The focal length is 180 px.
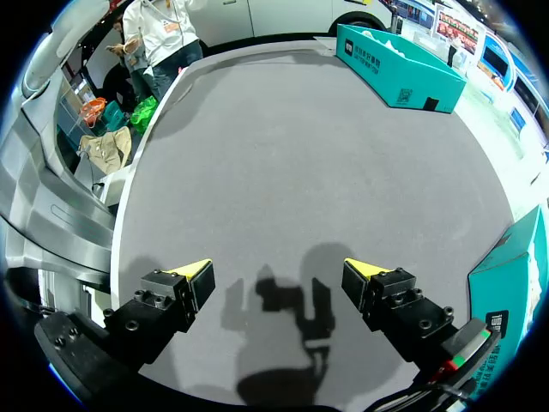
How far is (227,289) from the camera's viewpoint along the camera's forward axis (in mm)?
205

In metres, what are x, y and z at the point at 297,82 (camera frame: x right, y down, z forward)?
(0.049, -0.298, 0.405)

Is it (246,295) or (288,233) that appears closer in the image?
(246,295)

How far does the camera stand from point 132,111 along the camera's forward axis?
131.3 cm

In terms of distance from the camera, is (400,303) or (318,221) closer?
(400,303)

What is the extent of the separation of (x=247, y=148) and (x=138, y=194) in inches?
9.74

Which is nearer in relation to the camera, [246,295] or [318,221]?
[246,295]

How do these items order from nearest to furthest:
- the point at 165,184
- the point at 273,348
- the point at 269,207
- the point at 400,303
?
the point at 400,303, the point at 273,348, the point at 269,207, the point at 165,184

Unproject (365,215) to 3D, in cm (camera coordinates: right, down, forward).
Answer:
(12.1, 2.5, 23.1)

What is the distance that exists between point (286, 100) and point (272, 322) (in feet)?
1.346

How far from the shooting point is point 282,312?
0.187m

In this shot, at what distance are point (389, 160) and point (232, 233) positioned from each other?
0.281 m

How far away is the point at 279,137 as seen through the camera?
0.313 m

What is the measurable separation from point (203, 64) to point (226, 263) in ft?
2.645

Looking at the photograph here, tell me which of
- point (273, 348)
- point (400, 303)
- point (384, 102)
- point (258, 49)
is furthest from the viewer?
point (258, 49)

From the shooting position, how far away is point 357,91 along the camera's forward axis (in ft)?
1.229

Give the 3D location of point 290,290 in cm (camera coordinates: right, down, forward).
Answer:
(1.4, 11.2, 19.9)

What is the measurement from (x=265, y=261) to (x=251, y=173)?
0.445 ft

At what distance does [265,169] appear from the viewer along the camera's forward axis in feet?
0.927

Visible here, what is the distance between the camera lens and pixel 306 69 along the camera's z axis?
17.60 inches

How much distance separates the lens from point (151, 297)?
6.1 cm

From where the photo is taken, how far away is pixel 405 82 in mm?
271

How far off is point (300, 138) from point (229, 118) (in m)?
0.166
